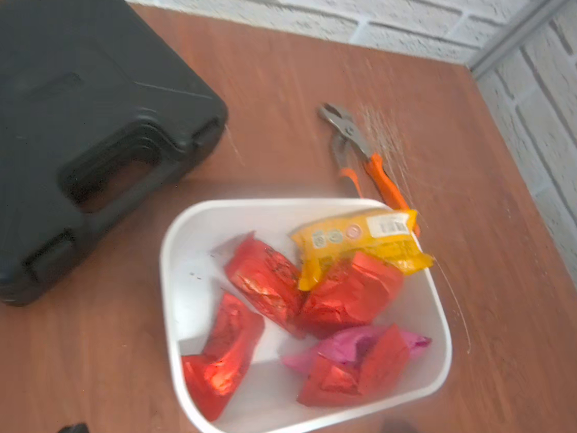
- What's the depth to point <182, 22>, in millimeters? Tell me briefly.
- Approximately 435 millimetres.
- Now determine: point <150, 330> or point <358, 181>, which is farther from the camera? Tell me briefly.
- Point <358, 181>, it's more distant.
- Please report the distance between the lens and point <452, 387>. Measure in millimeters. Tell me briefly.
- Maybe 383 millimetres.
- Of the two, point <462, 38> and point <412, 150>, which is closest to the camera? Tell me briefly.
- I'd say point <412, 150>.
